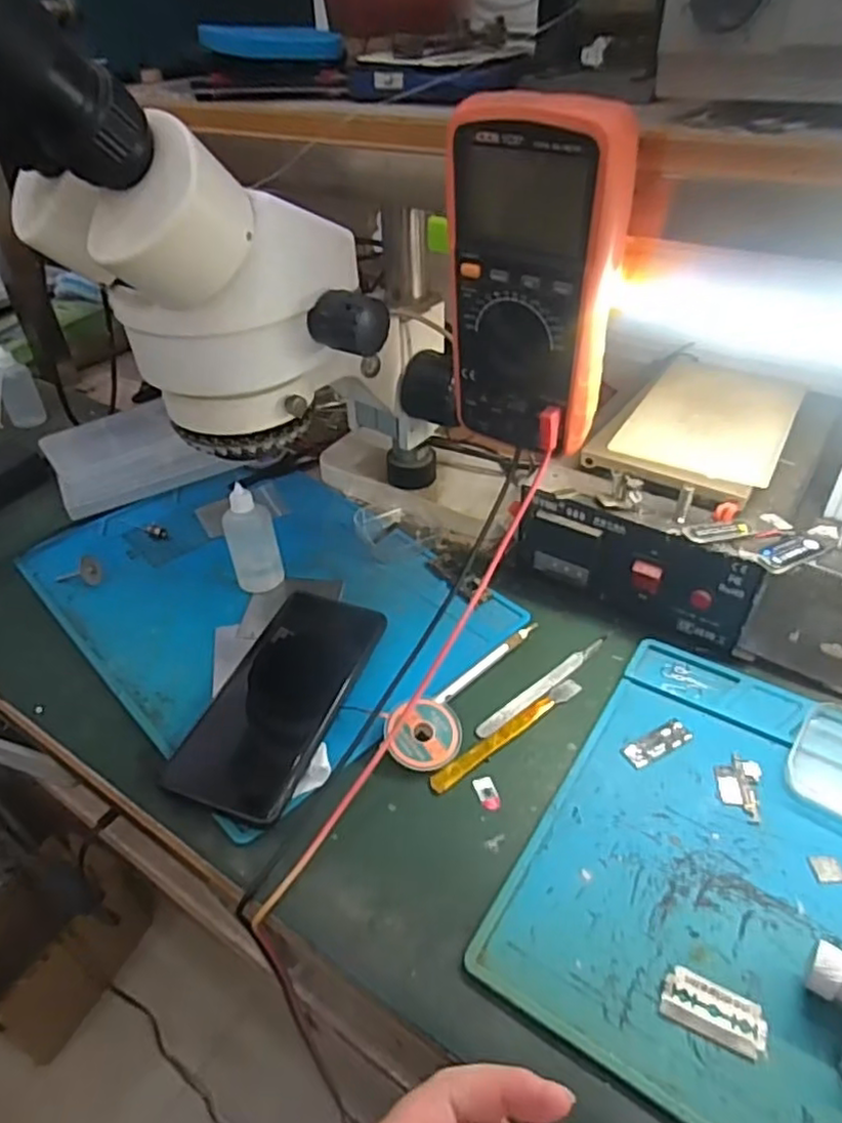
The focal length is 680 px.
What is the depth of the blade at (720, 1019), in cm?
29.5
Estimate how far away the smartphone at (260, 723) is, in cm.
43.6
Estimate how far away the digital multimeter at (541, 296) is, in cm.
36.4
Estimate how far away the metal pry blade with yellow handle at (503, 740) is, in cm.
41.9
